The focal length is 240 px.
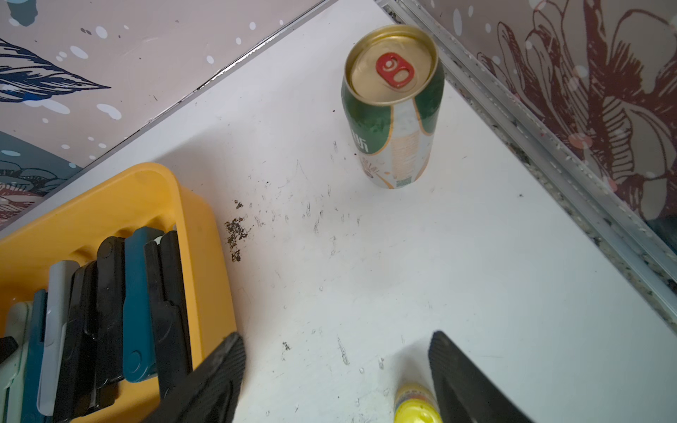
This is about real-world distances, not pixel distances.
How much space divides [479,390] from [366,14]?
1.229 ft

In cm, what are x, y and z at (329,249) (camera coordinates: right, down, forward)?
(-0.8, 3.8, 23.8)

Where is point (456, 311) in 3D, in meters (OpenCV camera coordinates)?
(0.099, 0.080, 0.198)

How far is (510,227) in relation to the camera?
8.08 inches

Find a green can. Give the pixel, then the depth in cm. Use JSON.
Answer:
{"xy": [393, 106], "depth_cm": 13.3}

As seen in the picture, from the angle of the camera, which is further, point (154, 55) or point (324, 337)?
point (154, 55)

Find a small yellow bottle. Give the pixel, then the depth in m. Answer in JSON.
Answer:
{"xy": [415, 404], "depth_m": 0.160}

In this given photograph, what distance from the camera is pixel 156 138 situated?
0.34 metres

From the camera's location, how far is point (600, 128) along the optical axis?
210mm

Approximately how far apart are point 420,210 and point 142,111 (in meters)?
0.43

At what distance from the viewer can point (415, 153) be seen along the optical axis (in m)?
0.18

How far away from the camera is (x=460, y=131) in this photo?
23.9 centimetres

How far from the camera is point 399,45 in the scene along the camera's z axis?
143 millimetres

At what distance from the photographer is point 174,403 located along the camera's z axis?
2.46 inches

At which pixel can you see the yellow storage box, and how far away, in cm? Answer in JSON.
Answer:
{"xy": [205, 234], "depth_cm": 22.3}

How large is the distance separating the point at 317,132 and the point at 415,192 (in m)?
0.13

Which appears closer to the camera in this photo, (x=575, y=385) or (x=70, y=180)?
(x=575, y=385)

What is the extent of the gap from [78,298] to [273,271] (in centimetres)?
20.4

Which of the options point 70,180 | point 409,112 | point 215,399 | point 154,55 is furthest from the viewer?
point 70,180

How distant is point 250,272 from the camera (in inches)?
9.90
